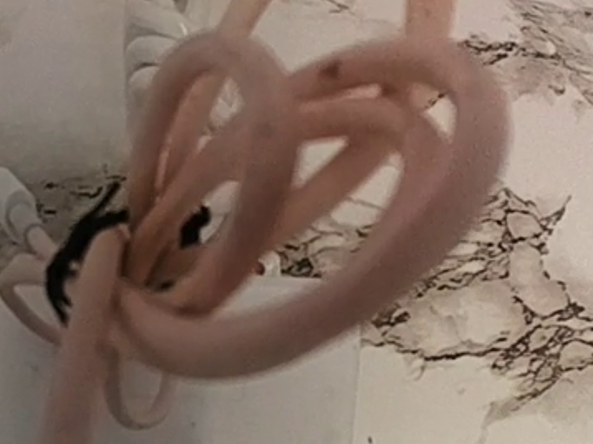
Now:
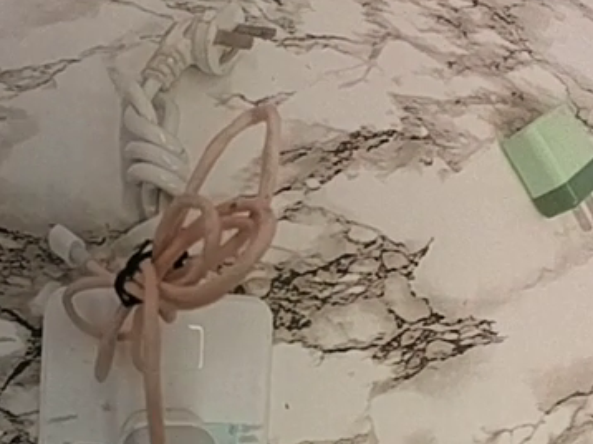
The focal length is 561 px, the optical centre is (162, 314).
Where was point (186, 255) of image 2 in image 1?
[205, 216]
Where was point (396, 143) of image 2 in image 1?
[517, 60]
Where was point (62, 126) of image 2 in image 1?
[41, 31]
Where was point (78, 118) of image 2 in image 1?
[64, 19]
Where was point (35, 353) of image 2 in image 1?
out of view
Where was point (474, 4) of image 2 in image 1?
out of view
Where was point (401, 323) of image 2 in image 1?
[531, 318]
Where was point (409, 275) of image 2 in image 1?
[542, 248]
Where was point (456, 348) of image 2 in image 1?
out of view
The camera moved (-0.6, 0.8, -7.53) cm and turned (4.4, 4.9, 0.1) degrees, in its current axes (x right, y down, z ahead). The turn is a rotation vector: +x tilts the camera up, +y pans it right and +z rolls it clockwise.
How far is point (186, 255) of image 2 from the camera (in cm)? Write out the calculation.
Same point in image 1: (205, 216)
Lens distortion: small
Corrected for the turn = (205, 216) rotated by (-4.4, -4.9, -0.1) degrees = (157, 260)
Shift in x = 157 − 186 = -29 px
Pixels from centre = 157 − 162 = -5 px
Depth = (focal length × move right − pixels from centre × move ahead) ÷ shift = (561 × (-0.6) − (-5) × (-7.53)) ÷ (-29) = (-336.6 − 37.65) ÷ (-29) = -374.25 ÷ (-29) = 12.9 cm
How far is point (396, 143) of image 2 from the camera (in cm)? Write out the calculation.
Same point in image 1: (517, 60)
Lens distortion: too large to triangulate
Estimated depth ≈ 23.3 cm
